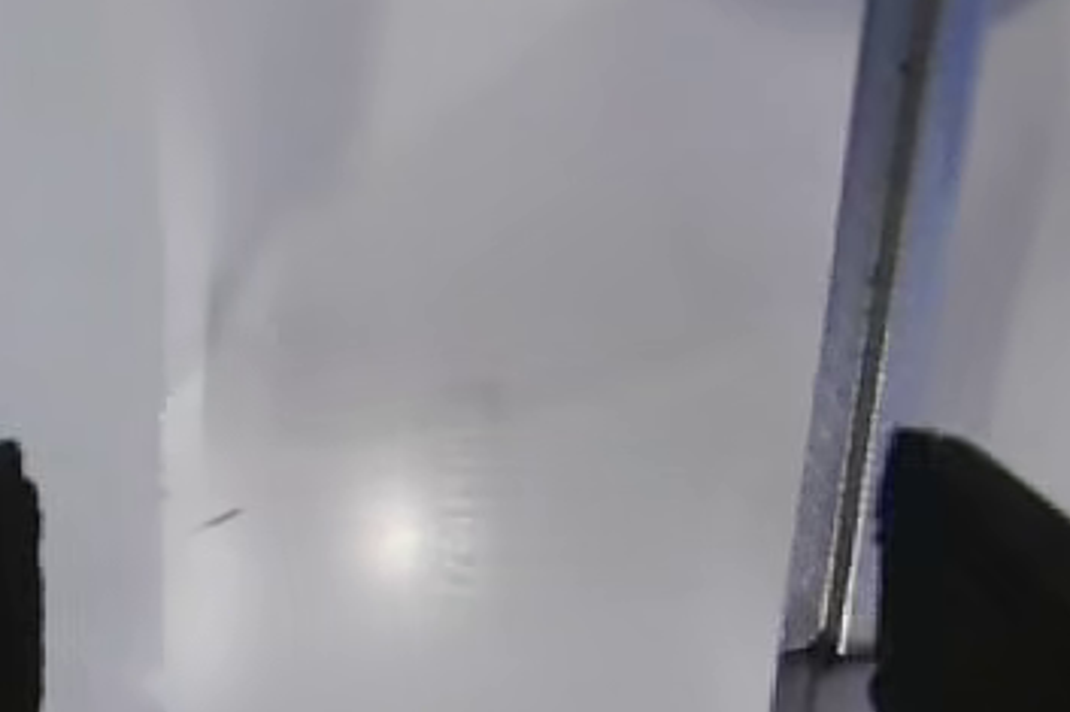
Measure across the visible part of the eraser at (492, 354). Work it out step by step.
True span ≈ 6.0 cm
Edges: (169, 323), (815, 385)
Span in pixels = √((815 - 169)² + (385 - 323)²) = 649 px
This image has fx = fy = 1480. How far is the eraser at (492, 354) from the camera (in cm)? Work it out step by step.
Distance from the camera = focal length · true span / span in pixels = 1480 · 6.0 / 649 = 13.7 cm
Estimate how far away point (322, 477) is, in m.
0.14
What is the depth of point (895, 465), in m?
0.11
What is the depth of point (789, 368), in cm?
13.8
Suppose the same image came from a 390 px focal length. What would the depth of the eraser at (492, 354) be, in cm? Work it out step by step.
Distance from the camera = focal length · true span / span in pixels = 390 · 6.0 / 649 = 3.6 cm
